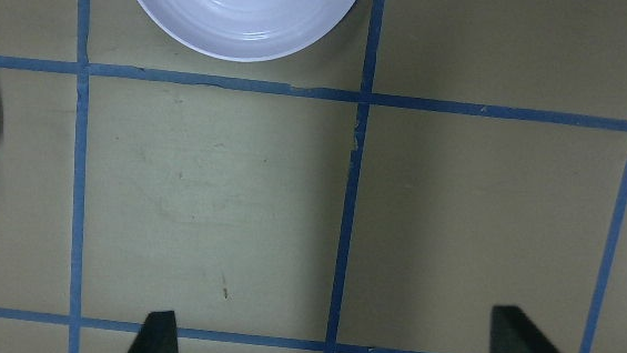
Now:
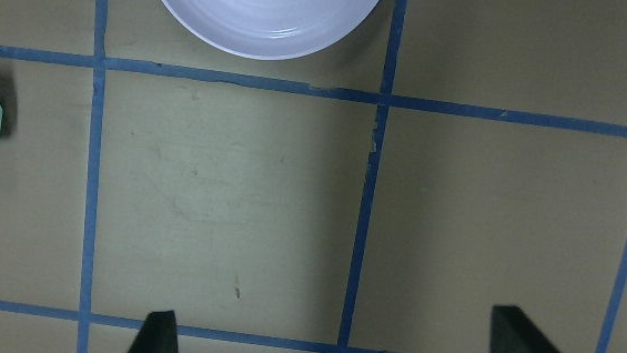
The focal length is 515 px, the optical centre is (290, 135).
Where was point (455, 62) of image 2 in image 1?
[434, 60]
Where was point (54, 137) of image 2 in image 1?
[40, 143]
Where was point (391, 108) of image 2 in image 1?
[371, 106]
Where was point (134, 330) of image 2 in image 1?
[124, 332]
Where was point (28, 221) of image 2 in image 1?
[16, 227]
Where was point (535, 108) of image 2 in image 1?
[514, 103]
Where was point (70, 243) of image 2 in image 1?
[59, 248]
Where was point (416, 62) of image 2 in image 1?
[395, 61]
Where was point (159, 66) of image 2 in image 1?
[141, 70]
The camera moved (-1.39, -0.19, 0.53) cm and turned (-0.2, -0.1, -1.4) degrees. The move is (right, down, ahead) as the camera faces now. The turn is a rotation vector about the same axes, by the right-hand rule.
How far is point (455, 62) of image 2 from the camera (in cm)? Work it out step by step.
Same point in image 1: (434, 60)
Lens distortion: small
Corrected for the turn = (434, 60) rotated by (0.2, 0.1, 1.4) degrees = (437, 62)
Shift in x = 437 - 455 = -18 px
Pixels from centre = 437 - 290 = 147 px
Depth = (focal length · move right - pixels from centre · move ahead) / shift = (515 · (-1.39) - 147 · 0.53) / (-18) = (-715.85 - 77.91) / (-18) = -793.76 / (-18) = 44.1 cm
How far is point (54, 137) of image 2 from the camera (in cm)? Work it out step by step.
Same point in image 1: (40, 143)
Lens distortion: small
Corrected for the turn = (40, 143) rotated by (0.2, 0.1, 1.4) degrees = (41, 135)
Shift in x = 41 - 54 = -13 px
Pixels from centre = 41 - 290 = -249 px
Depth = (focal length · move right - pixels from centre · move ahead) / shift = (515 · (-1.39) - (-249) · 0.53) / (-13) = (-715.85 - (-131.97)) / (-13) = -583.88 / (-13) = 44.9 cm
